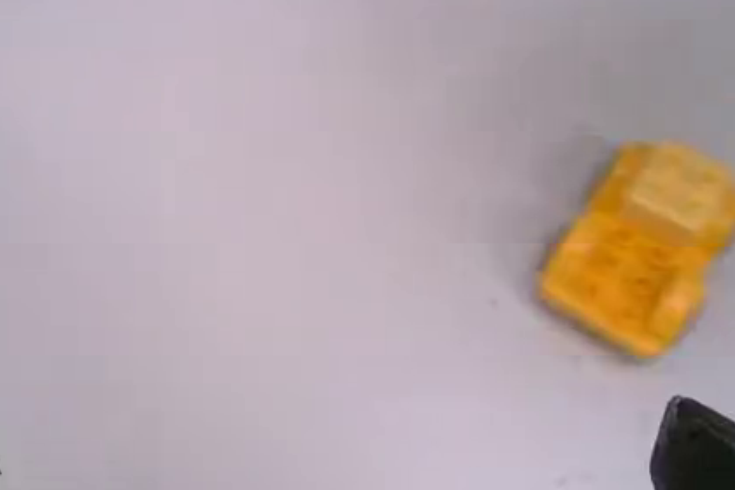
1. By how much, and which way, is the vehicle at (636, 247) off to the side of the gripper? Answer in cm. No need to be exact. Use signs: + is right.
13
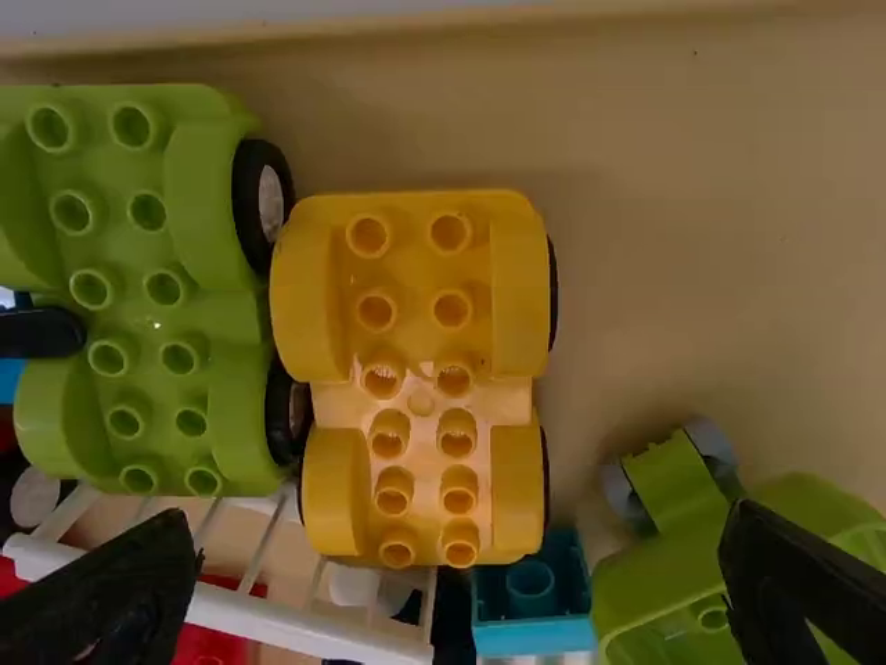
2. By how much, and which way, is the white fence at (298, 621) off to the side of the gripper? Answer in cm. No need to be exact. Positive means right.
-4
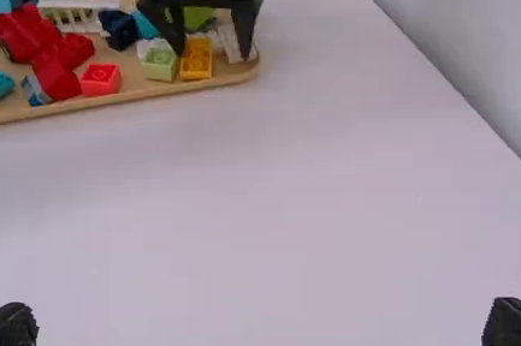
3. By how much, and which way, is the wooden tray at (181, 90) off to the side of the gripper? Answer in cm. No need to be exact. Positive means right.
-9
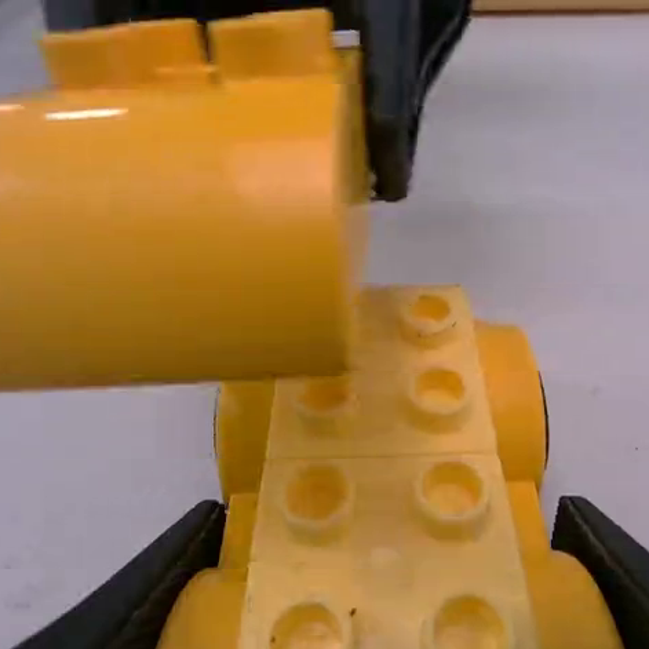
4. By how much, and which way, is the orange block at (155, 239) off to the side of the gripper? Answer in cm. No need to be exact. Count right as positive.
-2
